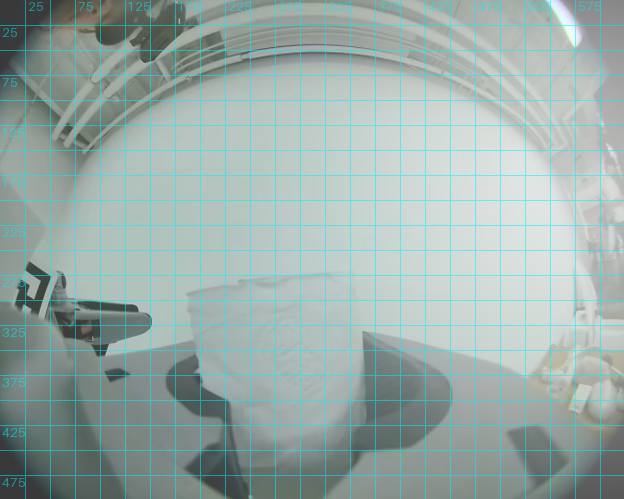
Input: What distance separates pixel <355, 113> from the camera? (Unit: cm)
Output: 45.7
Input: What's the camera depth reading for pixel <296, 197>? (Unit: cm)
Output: 36.0
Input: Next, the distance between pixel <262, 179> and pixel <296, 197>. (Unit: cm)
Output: 10.7
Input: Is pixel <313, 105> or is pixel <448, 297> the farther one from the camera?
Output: pixel <313, 105>
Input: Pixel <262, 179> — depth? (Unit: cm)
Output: 37.4
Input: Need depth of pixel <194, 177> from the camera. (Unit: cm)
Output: 38.5
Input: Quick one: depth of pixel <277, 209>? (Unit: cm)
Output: 35.1
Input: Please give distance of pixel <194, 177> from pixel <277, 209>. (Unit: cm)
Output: 30.2
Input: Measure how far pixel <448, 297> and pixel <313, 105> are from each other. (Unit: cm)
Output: 74.4
